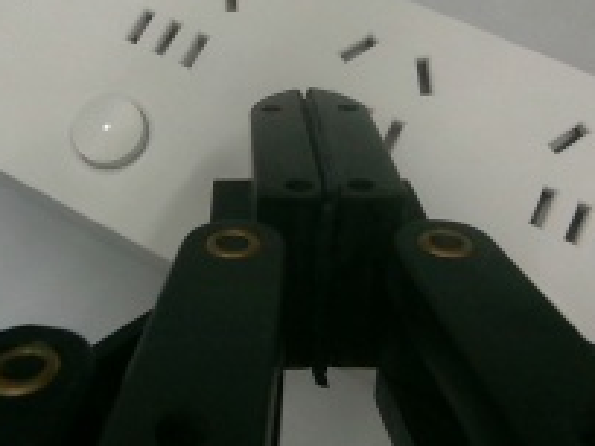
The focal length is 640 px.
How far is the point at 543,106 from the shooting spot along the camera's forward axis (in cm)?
11.9

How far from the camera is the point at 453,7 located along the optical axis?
6.18 inches

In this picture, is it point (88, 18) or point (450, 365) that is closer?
point (450, 365)

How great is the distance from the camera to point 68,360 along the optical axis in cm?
6.2

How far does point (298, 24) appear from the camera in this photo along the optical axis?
12.4 cm

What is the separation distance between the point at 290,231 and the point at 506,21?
104 millimetres

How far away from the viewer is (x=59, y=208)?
127 millimetres

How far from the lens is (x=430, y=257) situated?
7.3 cm

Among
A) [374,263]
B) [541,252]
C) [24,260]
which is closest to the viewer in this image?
[374,263]

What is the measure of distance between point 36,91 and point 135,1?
0.028 meters

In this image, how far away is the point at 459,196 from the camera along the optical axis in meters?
0.116

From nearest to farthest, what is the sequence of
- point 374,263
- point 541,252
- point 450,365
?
point 450,365 → point 374,263 → point 541,252

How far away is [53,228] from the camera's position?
0.148m

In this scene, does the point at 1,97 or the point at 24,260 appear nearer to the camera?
the point at 1,97

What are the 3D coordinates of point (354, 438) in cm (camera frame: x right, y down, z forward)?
(1.2, 4.5, 13.7)

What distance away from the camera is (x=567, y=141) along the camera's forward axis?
0.119 metres

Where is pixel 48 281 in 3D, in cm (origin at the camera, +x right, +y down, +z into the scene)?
(-5.8, 1.3, 14.5)

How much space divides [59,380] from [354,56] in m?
0.086

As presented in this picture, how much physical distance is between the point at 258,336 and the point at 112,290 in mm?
92

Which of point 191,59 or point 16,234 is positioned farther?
point 16,234

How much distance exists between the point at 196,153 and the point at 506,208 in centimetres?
5.8

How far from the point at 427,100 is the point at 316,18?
0.028 meters

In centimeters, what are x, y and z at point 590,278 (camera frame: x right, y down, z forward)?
(5.0, 0.9, 11.2)
